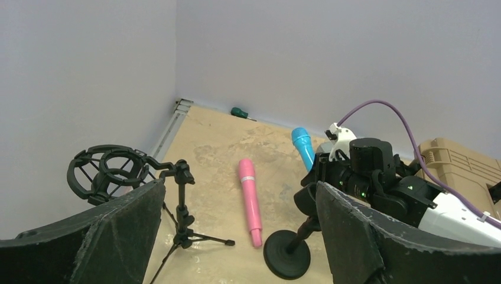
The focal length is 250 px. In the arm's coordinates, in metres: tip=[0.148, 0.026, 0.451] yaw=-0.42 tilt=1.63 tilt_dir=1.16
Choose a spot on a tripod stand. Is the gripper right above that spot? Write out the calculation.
Tripod stand: at (183, 220)
Going straight down, the gripper lands: below the picture
Error right in the picture ≈ -0.058 m
Error up in the picture ≈ 0.128 m
Picture right, in the arm's axes = (cos(yaw), sin(yaw)) = (cos(-0.42), sin(-0.42)) = (0.913, -0.408)
Picture up, in the arm's axes = (-sin(yaw), cos(yaw)) = (0.408, 0.913)
Move = error right × picture right + error up × picture up = -0.058 × (0.913, -0.408) + 0.128 × (0.408, 0.913) = (-0.001, 0.141) m
Goal = tip + move = (0.148, 0.026) + (-0.001, 0.141) = (0.147, 0.167) m
Distance to move = √((-0.001)² + 0.141²) = 0.141 m
Lined up (within 0.02 m)? 0.141 ≥ 0.02, so no
